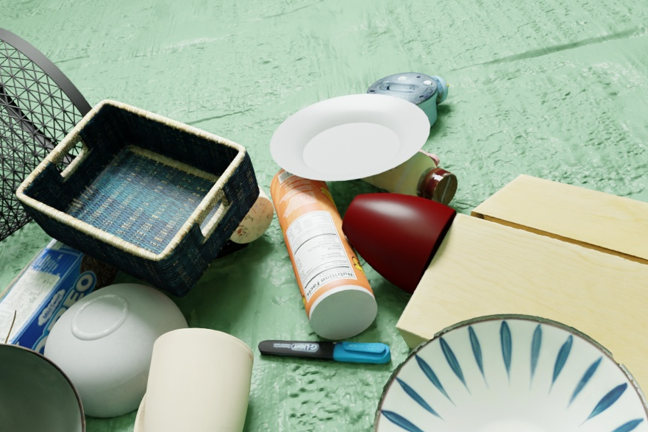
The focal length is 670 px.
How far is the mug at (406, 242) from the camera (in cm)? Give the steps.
Opposite edges: (349, 204), (435, 252)
True size across the view ~ 9.4 cm
Size in pixels = sqrt((435 - 349)**2 + (252 - 204)**2) = 98 px
Depth = focal length * true size / size in pixels = 670 * 9.4 / 98 = 64.3 cm
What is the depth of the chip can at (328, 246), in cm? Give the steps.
Opposite edges: (284, 169), (336, 340)
True size across the view ~ 17.8 cm
Size in pixels = sqrt((336 - 284)**2 + (340 - 169)**2) = 179 px
Depth = focal length * true size / size in pixels = 670 * 17.8 / 179 = 66.6 cm
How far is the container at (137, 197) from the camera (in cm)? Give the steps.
Opposite edges: (50, 152), (231, 239)
True size across the view ~ 19.6 cm
Size in pixels = sqrt((231 - 50)**2 + (239 - 152)**2) = 201 px
Depth = focal length * true size / size in pixels = 670 * 19.6 / 201 = 65.3 cm
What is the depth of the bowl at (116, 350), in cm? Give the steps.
Opposite edges: (162, 292), (86, 415)
True size across the view ~ 13.4 cm
Size in pixels = sqrt((162 - 86)**2 + (415 - 292)**2) = 145 px
Depth = focal length * true size / size in pixels = 670 * 13.4 / 145 = 61.9 cm
